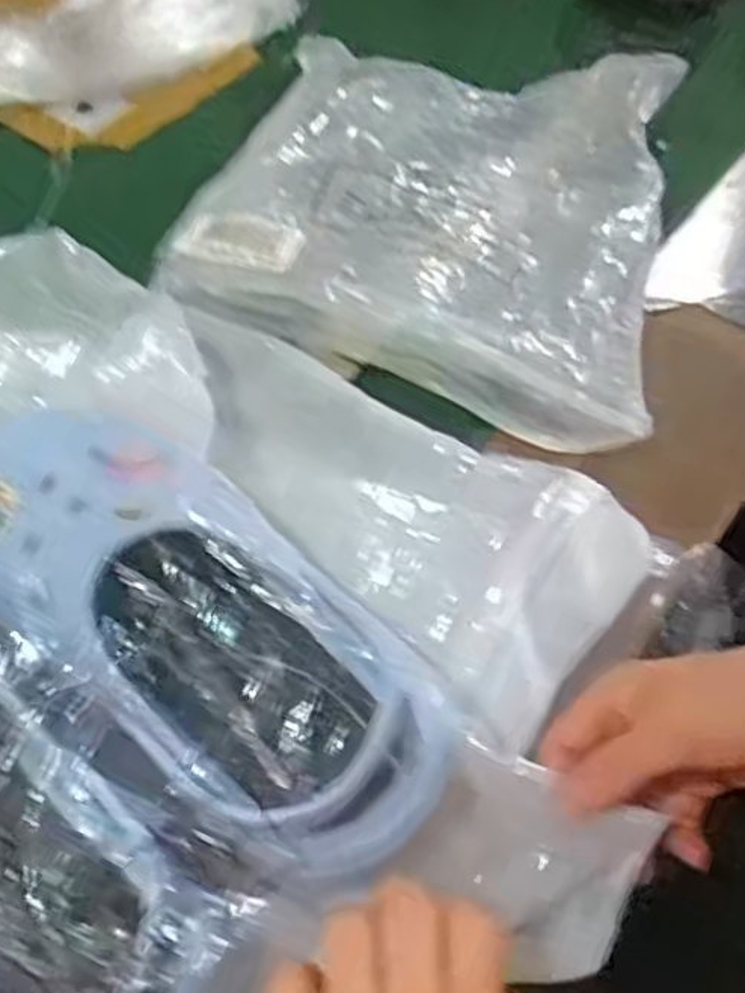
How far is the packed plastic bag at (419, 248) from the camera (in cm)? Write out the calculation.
Edges: (159, 245), (659, 245)
Actual span ≈ 29.6 cm
Span in pixels = 659 - 159 = 500 px
Focal length ≈ 920 px
Depth = focal length * actual span / span in pixels = 920 * 29.6 / 500 = 54.5 cm
